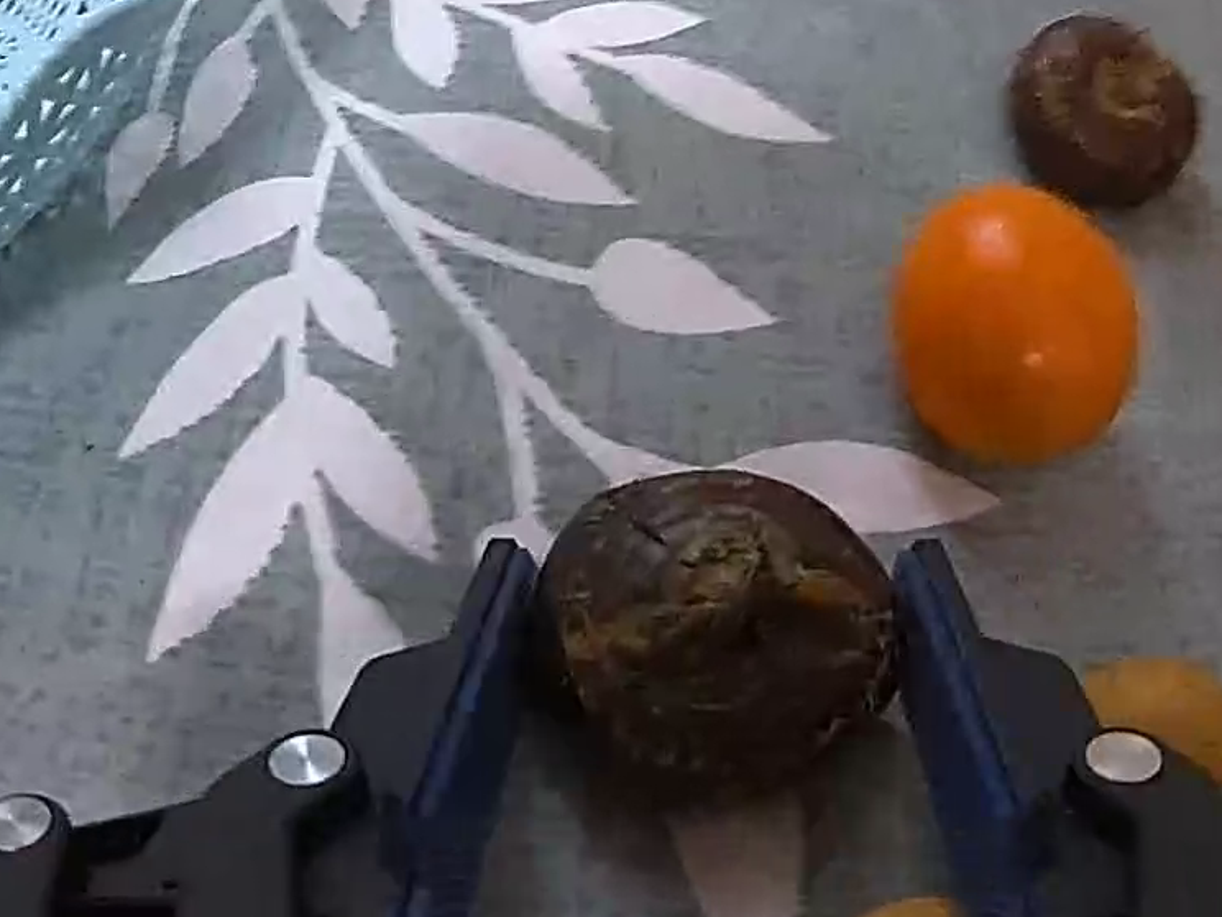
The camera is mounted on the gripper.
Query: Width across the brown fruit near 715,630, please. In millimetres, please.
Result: Something like 37 mm.
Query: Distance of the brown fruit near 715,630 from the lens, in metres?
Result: 0.103 m or so.
